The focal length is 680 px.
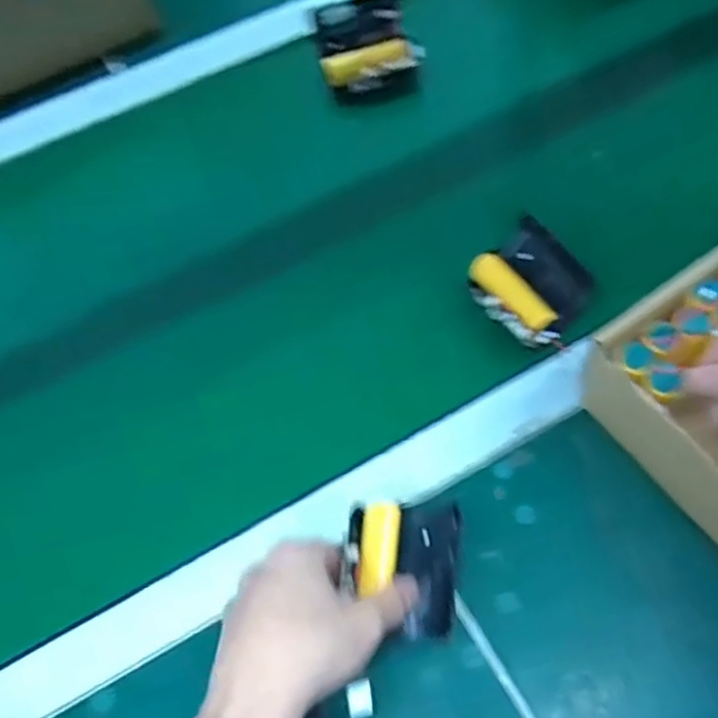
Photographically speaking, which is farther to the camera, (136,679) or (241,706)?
(136,679)

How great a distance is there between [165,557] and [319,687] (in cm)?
56.3

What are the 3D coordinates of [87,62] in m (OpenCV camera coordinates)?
(-0.232, -0.250, 0.715)

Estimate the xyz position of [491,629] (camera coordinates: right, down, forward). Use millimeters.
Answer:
(81, 167, 388)

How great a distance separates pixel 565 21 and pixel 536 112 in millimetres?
109

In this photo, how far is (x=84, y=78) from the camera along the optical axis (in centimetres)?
71.1

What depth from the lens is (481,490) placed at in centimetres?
42.8

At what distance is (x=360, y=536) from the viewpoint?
1.272ft

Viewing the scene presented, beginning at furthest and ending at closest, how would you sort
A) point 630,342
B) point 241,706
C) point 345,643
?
point 630,342, point 345,643, point 241,706

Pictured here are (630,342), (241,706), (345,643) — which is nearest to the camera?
(241,706)

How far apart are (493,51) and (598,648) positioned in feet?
2.39

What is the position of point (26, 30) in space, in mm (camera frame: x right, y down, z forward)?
(-261, -254, 668)

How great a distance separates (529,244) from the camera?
0.51 m

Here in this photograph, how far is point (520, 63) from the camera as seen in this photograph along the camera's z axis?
0.88 m

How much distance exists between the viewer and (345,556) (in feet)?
1.24

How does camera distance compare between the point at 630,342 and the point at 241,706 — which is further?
the point at 630,342

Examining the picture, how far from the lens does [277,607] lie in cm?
29.9

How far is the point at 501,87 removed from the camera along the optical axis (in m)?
0.91

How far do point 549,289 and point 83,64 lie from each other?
1.565 feet

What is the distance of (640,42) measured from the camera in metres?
0.82

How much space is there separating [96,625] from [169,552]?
0.26 meters

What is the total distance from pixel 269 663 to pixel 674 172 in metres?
0.83
